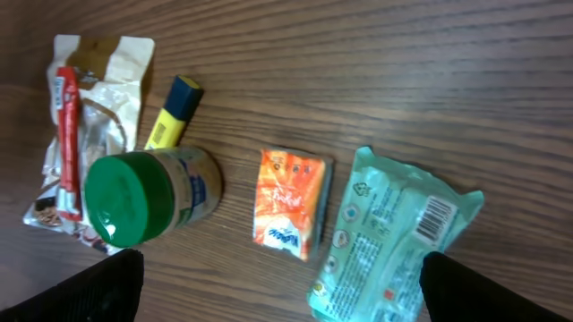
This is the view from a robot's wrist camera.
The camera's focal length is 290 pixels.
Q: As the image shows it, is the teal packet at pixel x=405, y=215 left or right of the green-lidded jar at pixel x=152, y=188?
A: right
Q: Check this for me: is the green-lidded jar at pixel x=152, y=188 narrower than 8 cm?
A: Yes
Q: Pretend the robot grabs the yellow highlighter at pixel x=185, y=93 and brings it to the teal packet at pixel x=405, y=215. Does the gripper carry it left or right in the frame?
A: right
